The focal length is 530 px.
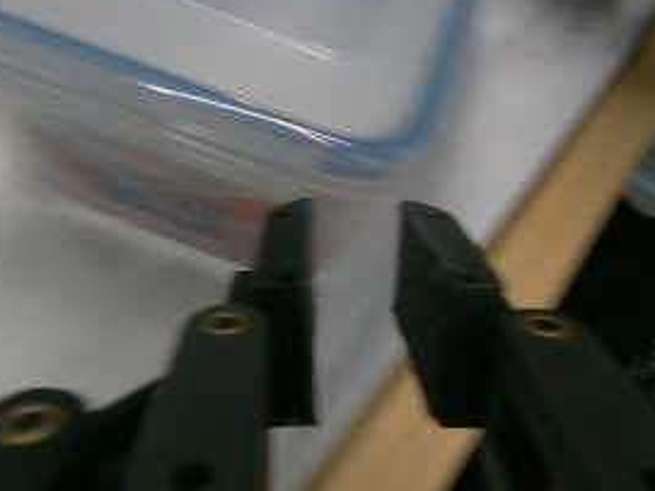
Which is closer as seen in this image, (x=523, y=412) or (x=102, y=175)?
(x=523, y=412)

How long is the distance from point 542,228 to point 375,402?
0.112m

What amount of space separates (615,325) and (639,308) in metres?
0.018

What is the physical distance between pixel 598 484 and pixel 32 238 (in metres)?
0.156

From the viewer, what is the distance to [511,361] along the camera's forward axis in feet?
0.232

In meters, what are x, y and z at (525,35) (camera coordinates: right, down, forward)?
(0.101, -0.107, 0.269)

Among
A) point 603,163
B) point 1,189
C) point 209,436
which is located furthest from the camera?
point 603,163

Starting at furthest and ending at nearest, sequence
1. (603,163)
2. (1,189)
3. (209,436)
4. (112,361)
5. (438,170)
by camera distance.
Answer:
1. (603,163)
2. (438,170)
3. (1,189)
4. (112,361)
5. (209,436)

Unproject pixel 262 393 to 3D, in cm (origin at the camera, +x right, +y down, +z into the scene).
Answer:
(-0.8, 1.8, 6.2)

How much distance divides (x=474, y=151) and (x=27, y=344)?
17.1 centimetres

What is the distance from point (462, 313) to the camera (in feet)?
0.264

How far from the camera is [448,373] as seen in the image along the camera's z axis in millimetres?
84

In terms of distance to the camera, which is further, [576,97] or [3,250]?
[576,97]

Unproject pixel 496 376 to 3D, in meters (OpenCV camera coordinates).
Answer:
(0.025, 0.019, 0.076)

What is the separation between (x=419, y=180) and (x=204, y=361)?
14.6 cm

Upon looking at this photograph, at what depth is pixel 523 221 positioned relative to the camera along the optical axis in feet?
0.710

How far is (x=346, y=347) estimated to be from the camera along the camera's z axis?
154mm

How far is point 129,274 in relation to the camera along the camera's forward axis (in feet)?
0.504

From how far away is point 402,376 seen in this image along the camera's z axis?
16.4cm

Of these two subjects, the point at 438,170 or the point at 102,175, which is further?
the point at 438,170

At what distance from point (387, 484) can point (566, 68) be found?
21.7cm

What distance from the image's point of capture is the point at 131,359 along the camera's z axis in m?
0.140

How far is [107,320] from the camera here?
0.144 metres
